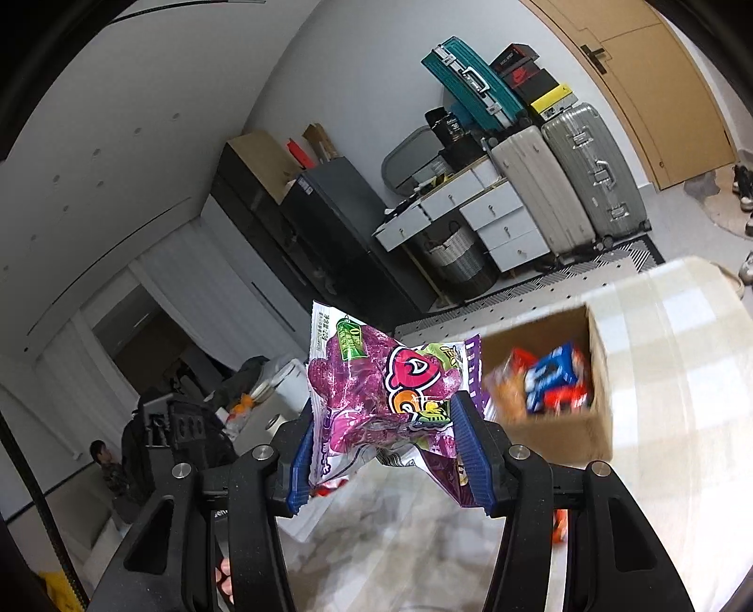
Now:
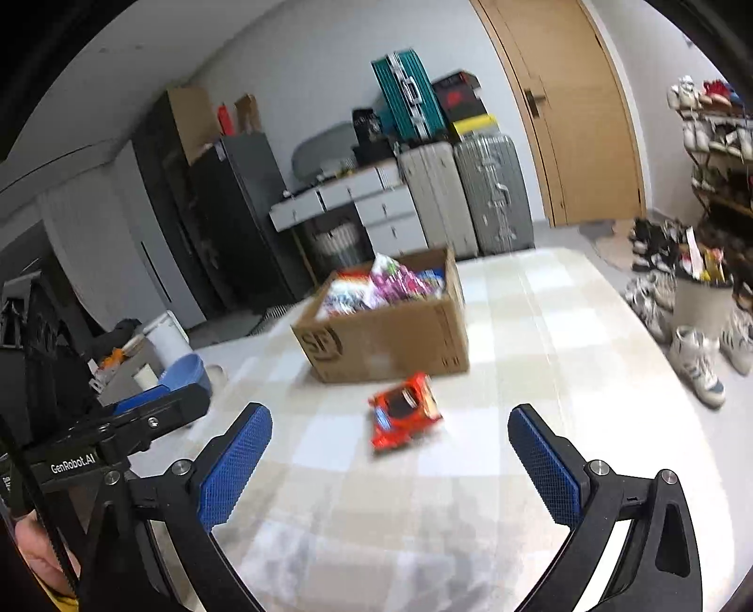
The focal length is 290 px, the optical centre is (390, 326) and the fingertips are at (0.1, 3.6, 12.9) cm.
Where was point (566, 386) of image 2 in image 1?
[701, 481]
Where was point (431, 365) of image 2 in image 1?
[576, 457]
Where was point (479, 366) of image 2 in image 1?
[622, 452]
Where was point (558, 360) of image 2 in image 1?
[699, 446]
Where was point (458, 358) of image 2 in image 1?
[602, 454]
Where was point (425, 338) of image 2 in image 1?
[571, 440]
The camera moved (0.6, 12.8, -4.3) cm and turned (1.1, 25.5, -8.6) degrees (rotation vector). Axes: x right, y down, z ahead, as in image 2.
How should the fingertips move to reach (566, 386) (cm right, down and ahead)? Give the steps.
In image 1: (701, 481)
Lens distortion: too large to triangulate
Estimated depth: about 27.2 cm
Right of the camera: about 19.4 cm
Down from the camera: about 6.6 cm
From the fingertips = (right, down, depth) - fingertips = (19.4, 6.6, 27.2) - (0.1, 3.6, 12.9) = (19.3, 3.0, 14.3) cm
Would the fingertips close on that exact spot? no
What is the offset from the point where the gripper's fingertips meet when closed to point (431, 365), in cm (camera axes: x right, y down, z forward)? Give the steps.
In image 1: (576, 457)
Lens distortion: too large to triangulate
Estimated depth: about 35.2 cm
Right of the camera = (x - centre x) * depth / focal length = (431 - 390) * 35.2 / 290 = 5.0 cm
Down from the camera = (y - centre y) * depth / focal length = (365 - 326) * 35.2 / 290 = 4.7 cm
From the fingertips = (right, down, depth) - fingertips = (5.0, 4.7, 35.2) - (0.1, 3.6, 12.9) = (4.9, 1.1, 22.3) cm
Would the fingertips close on that exact spot? no
